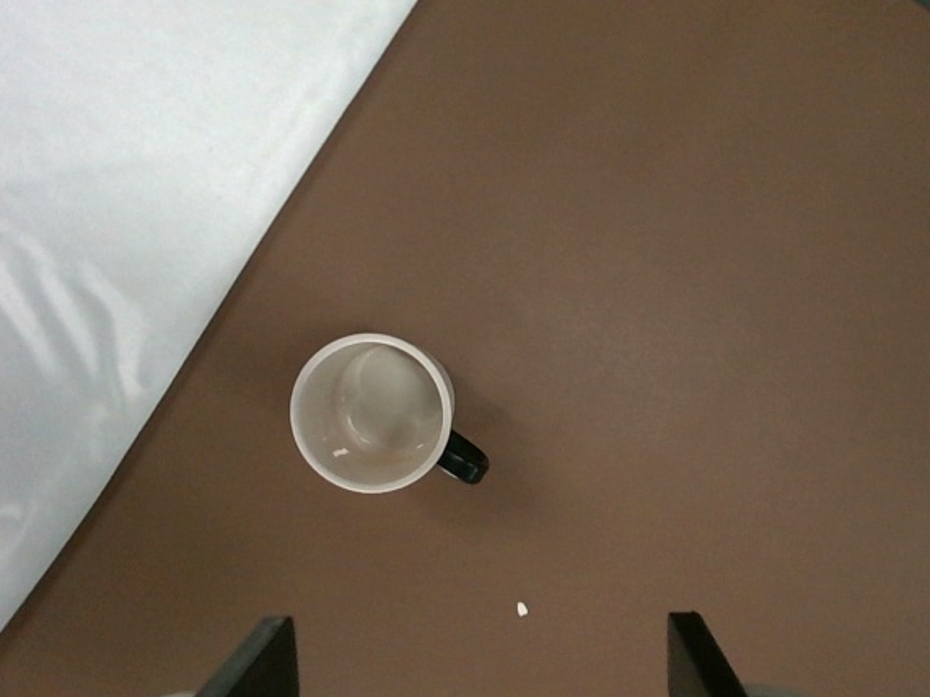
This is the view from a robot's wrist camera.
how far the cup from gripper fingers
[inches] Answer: 12.2 inches, roughly.
